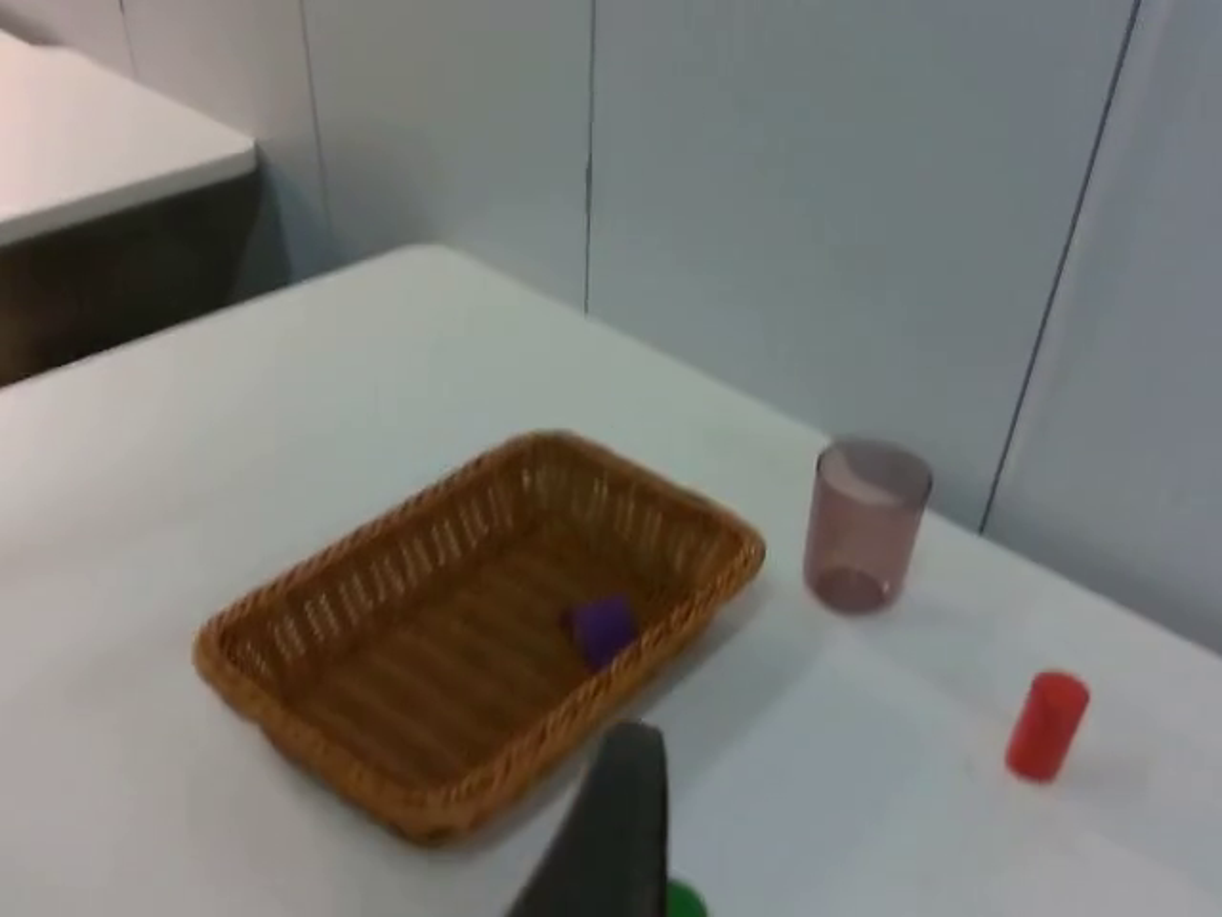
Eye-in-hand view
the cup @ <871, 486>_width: 0.063 metres
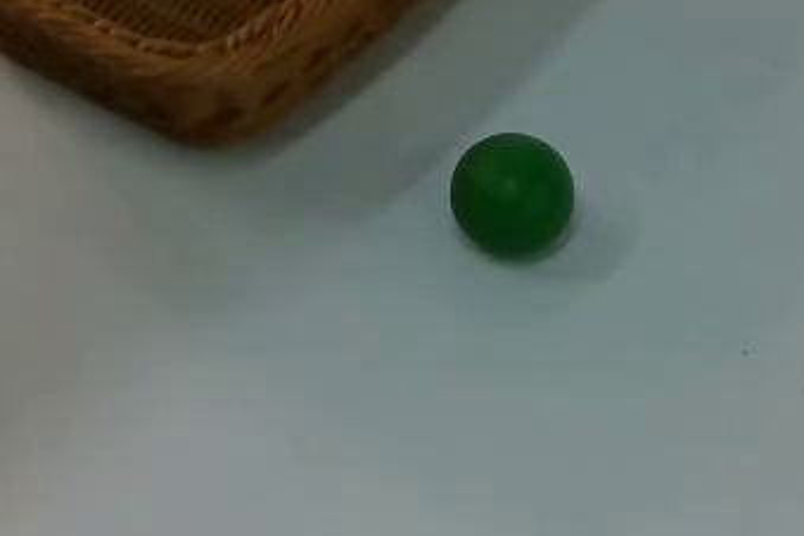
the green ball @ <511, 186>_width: 0.043 metres
